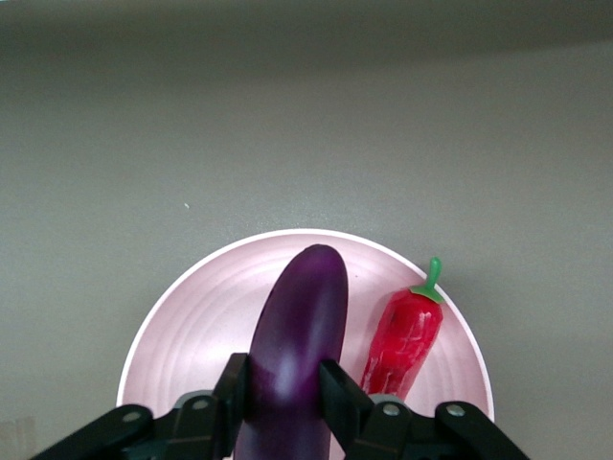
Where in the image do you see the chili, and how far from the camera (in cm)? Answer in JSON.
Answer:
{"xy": [407, 335], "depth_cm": 18.9}

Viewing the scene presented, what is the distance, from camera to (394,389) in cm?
19.3

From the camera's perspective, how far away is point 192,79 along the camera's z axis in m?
0.24

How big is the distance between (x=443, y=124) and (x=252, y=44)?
135 mm

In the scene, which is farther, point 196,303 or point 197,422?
point 196,303

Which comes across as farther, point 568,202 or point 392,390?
point 568,202

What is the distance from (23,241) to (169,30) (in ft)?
0.54

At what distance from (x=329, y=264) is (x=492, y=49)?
7.50 inches

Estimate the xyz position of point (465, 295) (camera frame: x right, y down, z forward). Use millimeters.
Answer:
(95, 37, 225)

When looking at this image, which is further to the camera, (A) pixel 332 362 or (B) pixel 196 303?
(B) pixel 196 303

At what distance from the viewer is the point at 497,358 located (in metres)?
0.22

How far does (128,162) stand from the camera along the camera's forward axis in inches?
9.32

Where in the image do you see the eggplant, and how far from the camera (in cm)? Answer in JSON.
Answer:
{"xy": [301, 315], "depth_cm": 14.8}

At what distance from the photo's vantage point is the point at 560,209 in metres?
0.23

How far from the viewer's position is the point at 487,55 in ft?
0.79

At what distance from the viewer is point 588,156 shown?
0.761ft

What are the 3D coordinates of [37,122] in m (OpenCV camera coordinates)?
(-0.178, -0.073, 0.241)

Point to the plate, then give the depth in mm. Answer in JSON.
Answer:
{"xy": [191, 326], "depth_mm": 209}

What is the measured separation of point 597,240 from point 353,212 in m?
0.15

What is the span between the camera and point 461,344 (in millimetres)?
202
